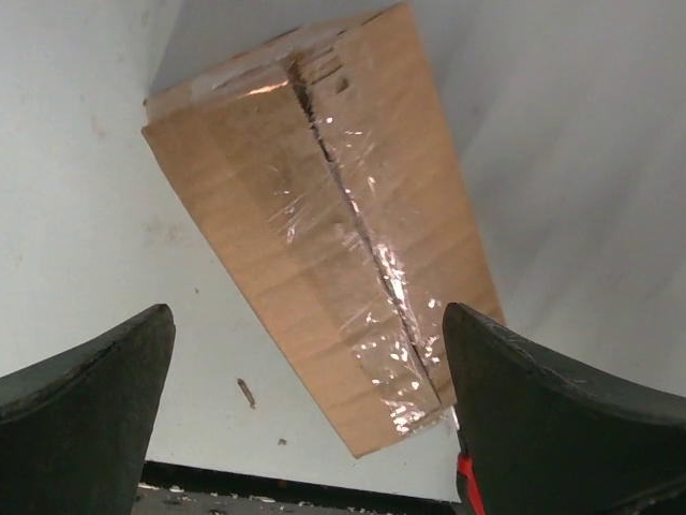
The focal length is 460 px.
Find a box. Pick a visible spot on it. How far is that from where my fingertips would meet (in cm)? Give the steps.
Where the fingertips would meet: at (307, 313), depth: about 14.9 cm
Box: at (300, 142), depth: about 15.7 cm
Forward = object depth - fingertip depth = 15.7 - 14.9 = 0.8 cm
Right of the fingertips: about -0.3 cm
Down from the fingertips: about -5.7 cm
Distance = sqrt(forward^2 + right^2 + down^2) = sqrt(0.8^2 + (-0.3)^2 + (-5.7)^2) = 5.8 cm
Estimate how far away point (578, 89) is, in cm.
33.3
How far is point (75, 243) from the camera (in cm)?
25.9
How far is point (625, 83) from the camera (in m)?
0.345
